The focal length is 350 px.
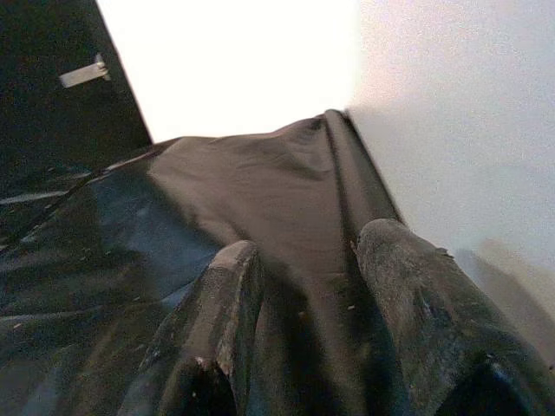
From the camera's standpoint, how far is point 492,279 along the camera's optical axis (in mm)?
107

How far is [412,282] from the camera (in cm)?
7.1

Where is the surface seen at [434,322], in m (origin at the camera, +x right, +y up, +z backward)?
(0.028, -0.021, -0.065)

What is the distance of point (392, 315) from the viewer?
7.9cm

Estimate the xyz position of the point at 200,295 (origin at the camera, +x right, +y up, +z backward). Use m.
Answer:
(-0.015, -0.017, -0.069)

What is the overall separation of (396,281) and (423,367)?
18 mm

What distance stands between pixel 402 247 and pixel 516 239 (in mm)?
31

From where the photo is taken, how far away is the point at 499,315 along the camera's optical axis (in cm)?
5.9

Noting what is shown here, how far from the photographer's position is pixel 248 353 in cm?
7.4

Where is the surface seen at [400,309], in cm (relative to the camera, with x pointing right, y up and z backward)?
(2.6, -2.2, -7.6)

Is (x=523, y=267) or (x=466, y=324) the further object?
(x=523, y=267)

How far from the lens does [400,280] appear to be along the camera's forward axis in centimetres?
7.6

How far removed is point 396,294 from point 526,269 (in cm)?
3.5

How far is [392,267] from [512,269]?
0.039 m

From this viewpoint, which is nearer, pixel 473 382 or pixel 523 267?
pixel 473 382

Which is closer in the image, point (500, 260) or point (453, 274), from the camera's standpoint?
point (453, 274)

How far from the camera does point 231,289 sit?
7.2cm

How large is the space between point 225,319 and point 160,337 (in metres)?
0.012

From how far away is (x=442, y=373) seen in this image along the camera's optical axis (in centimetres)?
6.2

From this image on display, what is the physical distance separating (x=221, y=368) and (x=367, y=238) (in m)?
0.053

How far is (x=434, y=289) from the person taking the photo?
6.6 centimetres
